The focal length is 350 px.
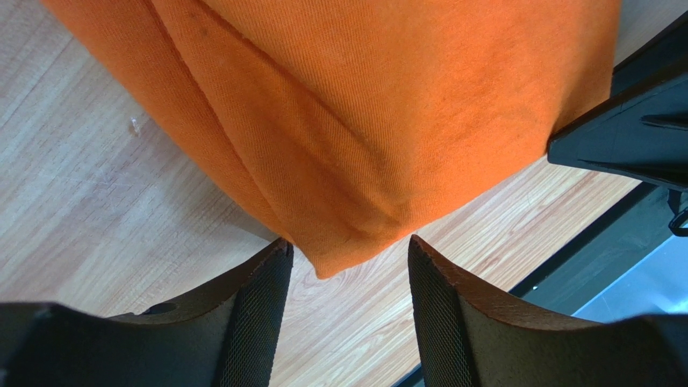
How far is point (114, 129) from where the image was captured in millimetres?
99

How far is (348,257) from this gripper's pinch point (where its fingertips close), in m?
0.015

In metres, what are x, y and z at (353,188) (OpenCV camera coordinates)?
(0.001, -0.003, 0.119)

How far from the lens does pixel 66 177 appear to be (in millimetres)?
101

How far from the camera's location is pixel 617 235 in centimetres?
29.7

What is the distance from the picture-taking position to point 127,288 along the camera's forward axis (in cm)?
13.2

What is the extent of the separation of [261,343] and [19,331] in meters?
0.076

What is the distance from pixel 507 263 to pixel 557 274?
3.28 inches

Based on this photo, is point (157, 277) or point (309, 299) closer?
point (157, 277)

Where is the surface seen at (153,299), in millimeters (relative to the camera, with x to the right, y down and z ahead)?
(-79, 42, 141)

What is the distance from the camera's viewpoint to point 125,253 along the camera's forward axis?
123 mm

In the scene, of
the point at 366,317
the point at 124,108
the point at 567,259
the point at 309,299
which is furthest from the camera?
the point at 567,259

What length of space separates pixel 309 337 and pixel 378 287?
0.049 meters

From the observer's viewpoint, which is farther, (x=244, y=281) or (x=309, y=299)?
(x=309, y=299)

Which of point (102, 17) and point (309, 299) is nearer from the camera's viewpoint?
point (102, 17)

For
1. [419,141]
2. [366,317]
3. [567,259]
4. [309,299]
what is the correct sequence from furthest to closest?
[567,259] → [366,317] → [309,299] → [419,141]

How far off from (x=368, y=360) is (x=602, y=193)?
205 millimetres

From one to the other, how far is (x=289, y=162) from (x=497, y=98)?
0.079m

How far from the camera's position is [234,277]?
0.311 feet

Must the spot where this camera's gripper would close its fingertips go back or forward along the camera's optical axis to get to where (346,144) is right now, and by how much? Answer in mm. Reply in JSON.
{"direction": "back", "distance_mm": 40}

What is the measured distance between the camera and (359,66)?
95 mm

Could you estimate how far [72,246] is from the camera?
0.374 ft

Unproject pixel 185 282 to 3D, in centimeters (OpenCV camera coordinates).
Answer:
(-6.7, 3.5, 14.2)

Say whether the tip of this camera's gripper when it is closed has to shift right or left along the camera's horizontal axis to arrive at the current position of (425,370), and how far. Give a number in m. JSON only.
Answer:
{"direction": "right", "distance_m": 0.025}

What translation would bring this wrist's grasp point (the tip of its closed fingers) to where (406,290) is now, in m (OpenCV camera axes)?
(0.036, 0.039, 0.066)

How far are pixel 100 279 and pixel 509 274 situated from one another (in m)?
0.253

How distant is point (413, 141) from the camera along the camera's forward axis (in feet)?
0.378
